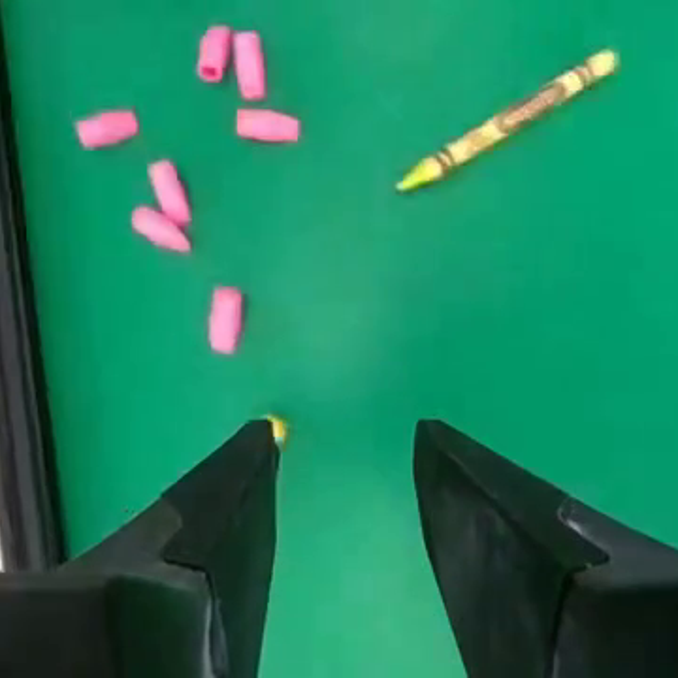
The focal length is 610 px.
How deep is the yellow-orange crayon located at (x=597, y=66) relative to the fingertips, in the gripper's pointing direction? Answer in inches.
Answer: 6.2 inches from the fingertips.
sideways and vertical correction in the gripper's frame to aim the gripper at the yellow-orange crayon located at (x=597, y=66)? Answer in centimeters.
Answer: The gripper should go 10.8 centimeters right and 7.7 centimeters up.
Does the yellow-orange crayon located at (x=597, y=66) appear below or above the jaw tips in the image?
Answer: In the image, the yellow-orange crayon located at (x=597, y=66) is above the jaw tips.
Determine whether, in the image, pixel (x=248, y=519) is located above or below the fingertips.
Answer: In the image, pixel (x=248, y=519) is below the fingertips.
